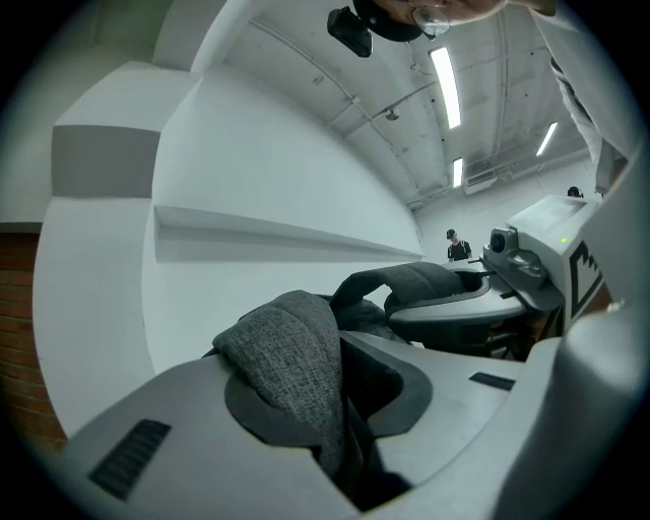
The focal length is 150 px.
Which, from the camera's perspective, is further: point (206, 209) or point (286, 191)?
point (286, 191)

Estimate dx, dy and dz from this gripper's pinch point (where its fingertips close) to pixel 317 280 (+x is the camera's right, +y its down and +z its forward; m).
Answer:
(-0.070, 0.091, 0.952)

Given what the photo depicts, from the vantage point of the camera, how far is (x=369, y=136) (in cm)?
198.6

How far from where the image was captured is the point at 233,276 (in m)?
0.673

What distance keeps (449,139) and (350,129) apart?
1973mm

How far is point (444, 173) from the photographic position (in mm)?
2813

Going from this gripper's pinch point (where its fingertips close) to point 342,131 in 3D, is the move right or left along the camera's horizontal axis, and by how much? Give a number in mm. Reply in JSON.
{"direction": "right", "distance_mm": 235}

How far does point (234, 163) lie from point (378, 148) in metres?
2.502

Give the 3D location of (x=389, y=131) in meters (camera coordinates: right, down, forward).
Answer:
(1.004, -2.050, 1.913)

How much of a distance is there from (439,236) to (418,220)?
70.2cm

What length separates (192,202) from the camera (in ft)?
1.636

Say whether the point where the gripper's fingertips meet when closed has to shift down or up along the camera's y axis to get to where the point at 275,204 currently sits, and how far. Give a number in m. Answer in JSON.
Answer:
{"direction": "up", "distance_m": 0.366}

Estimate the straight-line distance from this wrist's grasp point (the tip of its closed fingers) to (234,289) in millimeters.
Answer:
715

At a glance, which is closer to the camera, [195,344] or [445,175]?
[195,344]

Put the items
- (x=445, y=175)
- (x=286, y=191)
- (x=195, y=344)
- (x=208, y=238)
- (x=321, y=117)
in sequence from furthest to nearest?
1. (x=445, y=175)
2. (x=321, y=117)
3. (x=286, y=191)
4. (x=208, y=238)
5. (x=195, y=344)

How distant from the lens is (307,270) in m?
1.022

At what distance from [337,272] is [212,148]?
116.8cm

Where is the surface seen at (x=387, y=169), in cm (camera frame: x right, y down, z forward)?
(121.2, -181.0, 266.4)

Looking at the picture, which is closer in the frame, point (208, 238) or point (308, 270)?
point (208, 238)

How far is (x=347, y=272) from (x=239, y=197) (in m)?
1.000

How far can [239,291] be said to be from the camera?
26.61 inches

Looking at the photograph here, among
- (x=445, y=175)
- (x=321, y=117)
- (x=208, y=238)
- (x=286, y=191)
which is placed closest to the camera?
(x=208, y=238)

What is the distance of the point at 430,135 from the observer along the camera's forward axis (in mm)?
1946

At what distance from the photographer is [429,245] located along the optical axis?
3711 millimetres

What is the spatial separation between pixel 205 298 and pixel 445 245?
15.378 feet

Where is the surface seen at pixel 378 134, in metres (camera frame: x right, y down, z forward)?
(0.822, -1.991, 1.957)

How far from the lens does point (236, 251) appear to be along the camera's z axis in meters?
0.716
